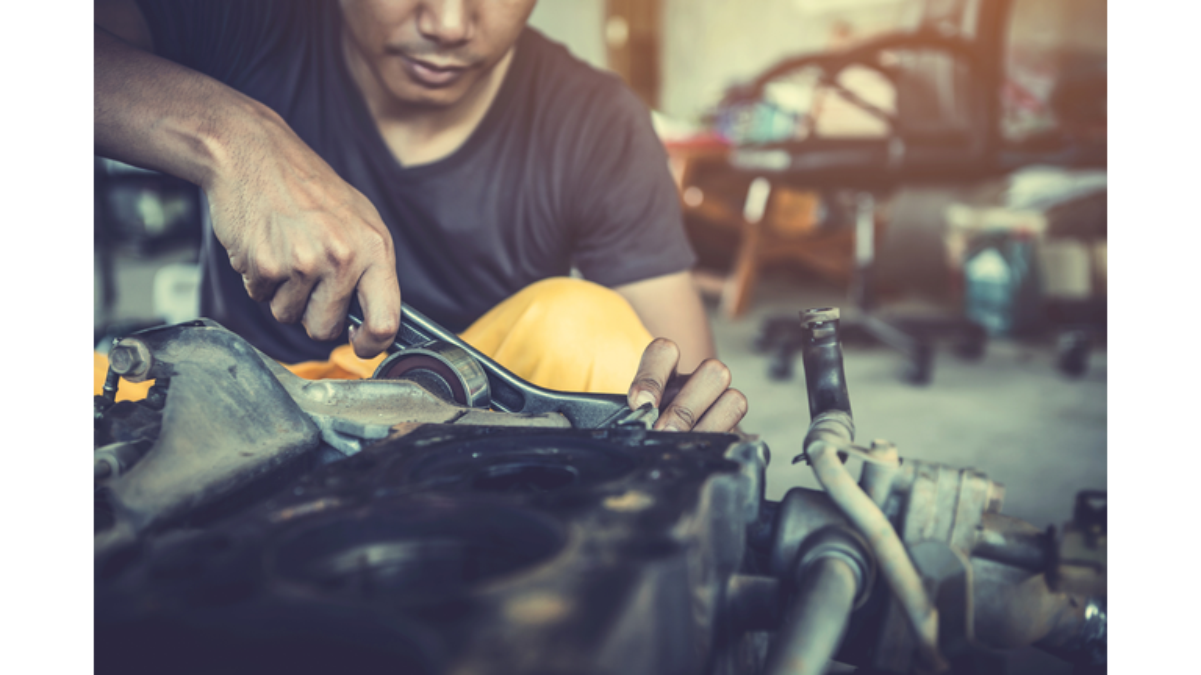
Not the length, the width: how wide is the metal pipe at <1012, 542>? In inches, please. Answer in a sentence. The span of the metal pipe at <1012, 542> from edge to edge is 0.9 inches.
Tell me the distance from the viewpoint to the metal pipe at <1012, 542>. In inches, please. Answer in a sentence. The depth at the metal pipe at <1012, 542> is 20.9 inches.
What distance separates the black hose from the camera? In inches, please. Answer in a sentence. Seen from the camera, the black hose lies at a depth of 23.5 inches.
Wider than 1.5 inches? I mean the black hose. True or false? false
